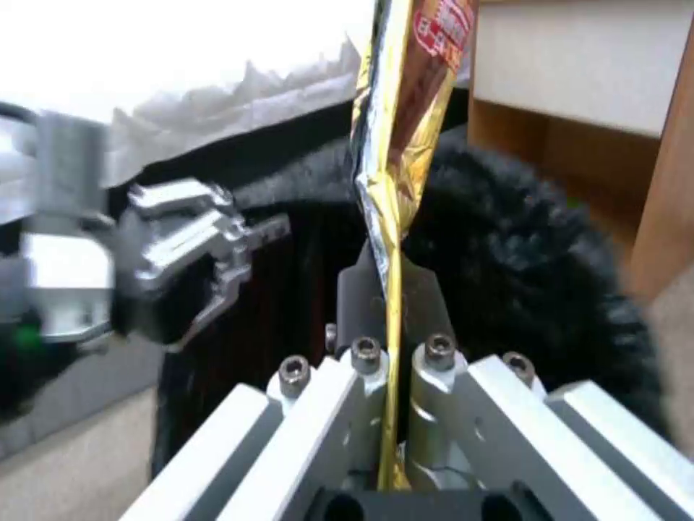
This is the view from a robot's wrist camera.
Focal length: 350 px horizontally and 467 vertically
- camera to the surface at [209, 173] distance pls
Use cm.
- ~65.2 centimeters
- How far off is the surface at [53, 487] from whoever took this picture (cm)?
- ~55.2 centimeters
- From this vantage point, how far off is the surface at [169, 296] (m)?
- ~0.185 meters
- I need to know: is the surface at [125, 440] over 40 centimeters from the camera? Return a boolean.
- true
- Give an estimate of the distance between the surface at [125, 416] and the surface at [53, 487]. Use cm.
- ~11.5 centimeters
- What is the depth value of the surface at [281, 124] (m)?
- ~0.705 meters
